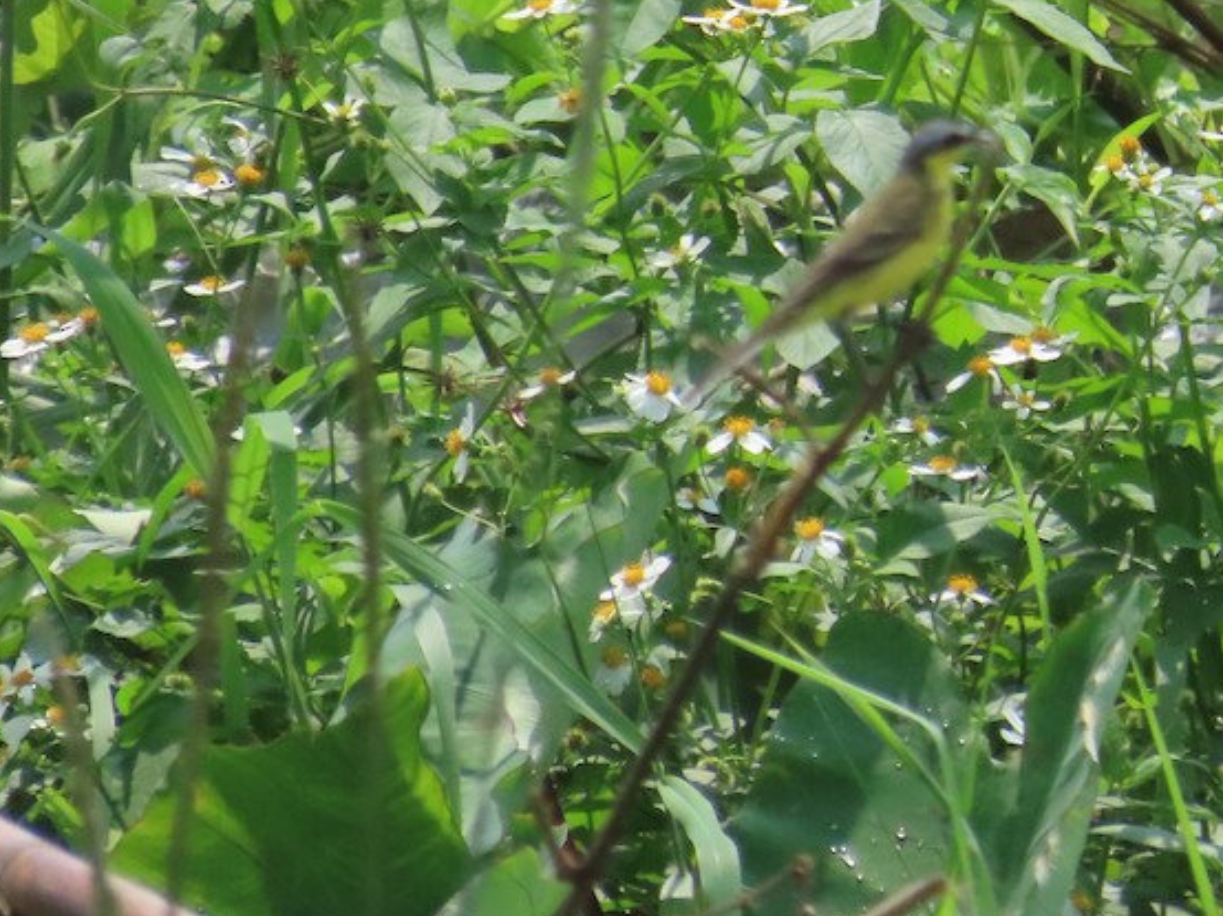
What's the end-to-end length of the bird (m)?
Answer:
0.15m
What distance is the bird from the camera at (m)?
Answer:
1.47m
